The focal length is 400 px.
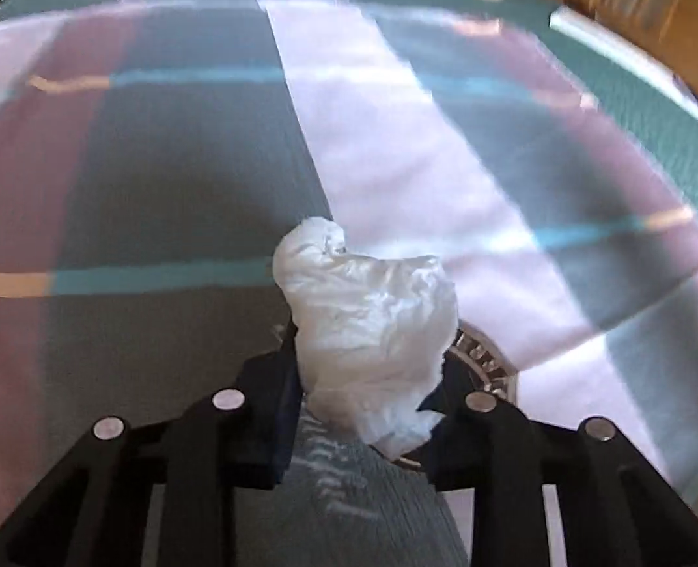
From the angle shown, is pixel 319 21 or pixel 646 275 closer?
pixel 646 275

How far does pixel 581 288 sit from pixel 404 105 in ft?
0.683

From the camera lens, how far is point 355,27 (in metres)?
0.413

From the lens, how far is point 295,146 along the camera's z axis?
0.255 meters

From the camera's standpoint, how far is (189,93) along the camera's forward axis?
27.2 centimetres

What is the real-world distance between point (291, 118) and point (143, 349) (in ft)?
0.648

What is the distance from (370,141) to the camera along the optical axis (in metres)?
0.274

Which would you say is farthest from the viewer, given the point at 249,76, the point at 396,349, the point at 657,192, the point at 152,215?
the point at 657,192

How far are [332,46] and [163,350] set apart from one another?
0.353 meters

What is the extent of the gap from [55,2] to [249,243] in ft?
1.999

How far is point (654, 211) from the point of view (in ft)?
1.014

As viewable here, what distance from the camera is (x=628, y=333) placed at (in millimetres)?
213

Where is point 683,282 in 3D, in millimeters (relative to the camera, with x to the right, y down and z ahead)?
(286, 12, 255)

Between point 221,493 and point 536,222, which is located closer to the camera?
point 221,493

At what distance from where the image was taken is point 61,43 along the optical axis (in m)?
0.298

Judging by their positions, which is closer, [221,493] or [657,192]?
[221,493]

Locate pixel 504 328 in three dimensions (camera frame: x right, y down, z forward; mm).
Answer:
(82, 25, 200)

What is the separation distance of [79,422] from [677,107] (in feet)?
3.805

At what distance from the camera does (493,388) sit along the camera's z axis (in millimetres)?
178

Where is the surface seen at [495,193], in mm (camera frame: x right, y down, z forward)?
(104, -62, 266)

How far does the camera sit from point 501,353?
0.625 feet

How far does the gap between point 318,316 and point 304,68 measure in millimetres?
306

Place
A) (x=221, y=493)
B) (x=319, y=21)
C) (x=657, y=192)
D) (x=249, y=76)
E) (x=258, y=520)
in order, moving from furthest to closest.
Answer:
(x=319, y=21)
(x=657, y=192)
(x=249, y=76)
(x=258, y=520)
(x=221, y=493)
